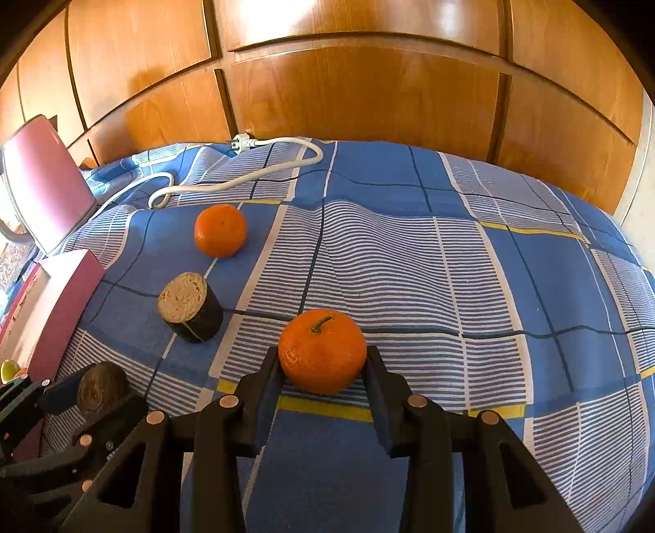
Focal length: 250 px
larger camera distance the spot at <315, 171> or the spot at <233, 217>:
spot at <315, 171>
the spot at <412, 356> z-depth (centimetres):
11.6
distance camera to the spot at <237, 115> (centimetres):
28.9
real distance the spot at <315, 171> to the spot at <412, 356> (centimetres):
19.1
